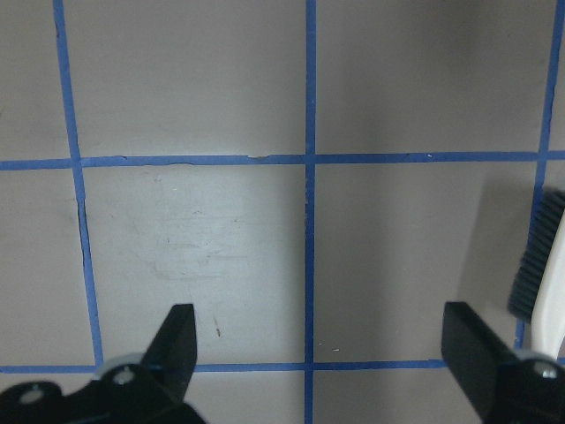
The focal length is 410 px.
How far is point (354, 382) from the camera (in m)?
0.478
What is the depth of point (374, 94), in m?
0.411
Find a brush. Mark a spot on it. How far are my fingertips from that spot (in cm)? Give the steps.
Where the fingertips would meet: pixel (319, 311), depth ≈ 15.9 cm
Brush: pixel (536, 300), depth ≈ 41.5 cm
Forward = object depth - fingertip depth = 41.5 - 15.9 = 25.6 cm
Right of the fingertips ≈ 23.7 cm
Down from the fingertips ≈ 5.2 cm
Straight-line distance = √(forward² + right² + down²) = √(25.6² + 23.7² + 5.2²) = 35.3 cm
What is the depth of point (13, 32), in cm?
39.4
